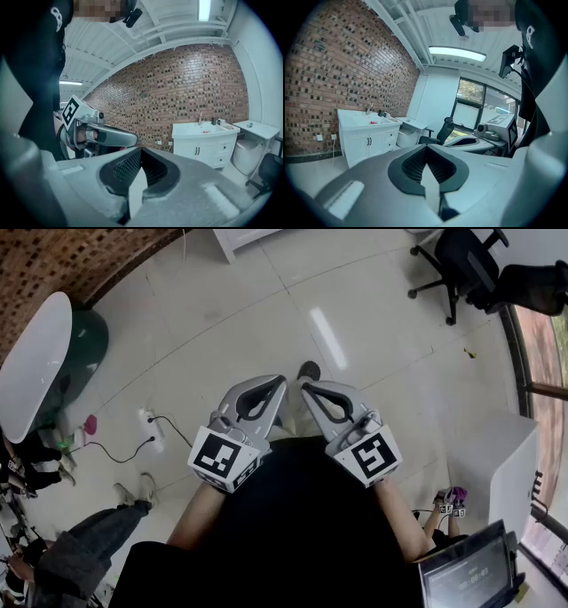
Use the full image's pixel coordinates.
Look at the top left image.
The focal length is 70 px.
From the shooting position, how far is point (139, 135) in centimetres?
168.6

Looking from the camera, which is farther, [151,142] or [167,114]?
[151,142]

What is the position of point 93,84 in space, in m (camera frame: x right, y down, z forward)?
(-2.273, -1.345, 2.665)

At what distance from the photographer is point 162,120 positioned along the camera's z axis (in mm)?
1369

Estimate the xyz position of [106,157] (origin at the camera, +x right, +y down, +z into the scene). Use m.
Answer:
(-0.042, 0.053, 0.067)

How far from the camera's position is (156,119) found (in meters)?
1.43

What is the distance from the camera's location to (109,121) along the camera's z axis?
7.315ft

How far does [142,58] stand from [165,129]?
1797 mm

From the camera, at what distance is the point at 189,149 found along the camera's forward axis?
0.75m

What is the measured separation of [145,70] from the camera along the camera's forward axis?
4.686 feet

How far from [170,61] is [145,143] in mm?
1992

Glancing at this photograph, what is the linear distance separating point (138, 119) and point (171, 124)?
0.79 meters

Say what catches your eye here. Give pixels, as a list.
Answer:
- cabinet (205, 144)

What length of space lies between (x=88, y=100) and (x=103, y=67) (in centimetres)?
200.9

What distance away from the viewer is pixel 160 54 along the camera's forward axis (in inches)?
47.86

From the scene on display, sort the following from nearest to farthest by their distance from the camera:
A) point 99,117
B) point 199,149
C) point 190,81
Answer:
1. point 99,117
2. point 199,149
3. point 190,81

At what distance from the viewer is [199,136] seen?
65.6 centimetres

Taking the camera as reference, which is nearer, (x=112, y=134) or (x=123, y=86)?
(x=112, y=134)
